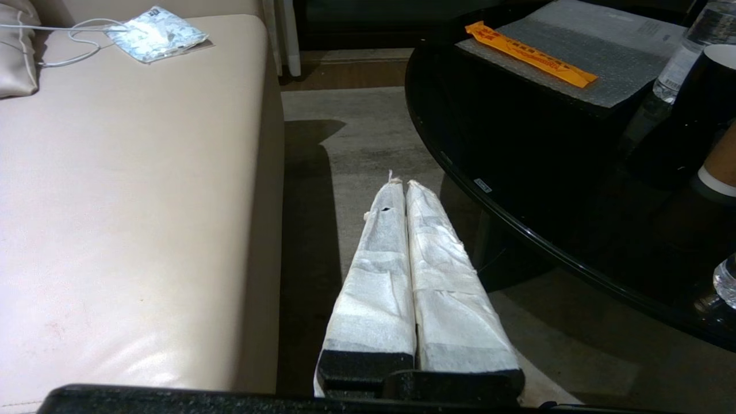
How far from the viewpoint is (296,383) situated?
2.325 ft

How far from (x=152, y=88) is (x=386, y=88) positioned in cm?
100.7

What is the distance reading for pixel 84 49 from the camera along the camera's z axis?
656mm

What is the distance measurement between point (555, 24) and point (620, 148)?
1.438 feet

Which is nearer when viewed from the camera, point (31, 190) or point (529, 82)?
point (31, 190)

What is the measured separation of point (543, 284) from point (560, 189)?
1.580 ft

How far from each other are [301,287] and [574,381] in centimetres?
59.1

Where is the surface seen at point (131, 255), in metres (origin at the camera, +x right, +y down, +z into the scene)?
(-0.241, 0.043, 0.378)

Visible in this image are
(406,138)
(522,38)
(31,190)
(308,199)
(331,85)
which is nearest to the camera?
(31,190)

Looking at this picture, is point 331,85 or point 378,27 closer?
point 331,85

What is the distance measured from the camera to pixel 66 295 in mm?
347

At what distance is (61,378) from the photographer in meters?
0.30

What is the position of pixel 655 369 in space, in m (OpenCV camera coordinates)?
(0.576, 0.312, 0.740)

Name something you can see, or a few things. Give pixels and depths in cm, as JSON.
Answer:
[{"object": "beige sofa", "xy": [131, 172], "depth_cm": 45.4}, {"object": "white packet", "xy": [156, 34], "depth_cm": 65.7}, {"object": "grey mat", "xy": [613, 54], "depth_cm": 71.4}, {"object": "orange strip", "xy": [529, 53], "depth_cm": 68.4}, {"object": "round black table", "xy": [518, 229], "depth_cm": 41.6}]

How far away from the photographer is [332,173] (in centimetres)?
111.4

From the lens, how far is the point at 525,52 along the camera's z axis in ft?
2.25

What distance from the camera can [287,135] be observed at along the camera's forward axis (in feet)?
4.05

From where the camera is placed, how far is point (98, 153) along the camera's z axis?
475 mm
